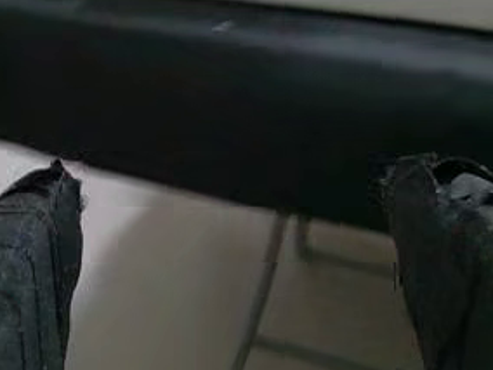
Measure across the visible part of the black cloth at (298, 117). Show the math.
Physical span ≈ 12.4 cm
Edge pixels: (283, 210), (317, 14)
Span in pixels = √((317 − 283)² + (210 − 14)²) = 199 px
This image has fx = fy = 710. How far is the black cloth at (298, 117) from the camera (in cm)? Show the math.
Depth = focal length × physical span / span in pixels = 710 × 12.4 / 199 = 44.2 cm
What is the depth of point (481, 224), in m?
0.078
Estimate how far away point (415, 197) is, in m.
0.095
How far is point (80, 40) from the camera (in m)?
0.457
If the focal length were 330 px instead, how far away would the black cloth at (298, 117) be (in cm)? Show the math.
Depth = focal length × physical span / span in pixels = 330 × 12.4 / 199 = 20.6 cm
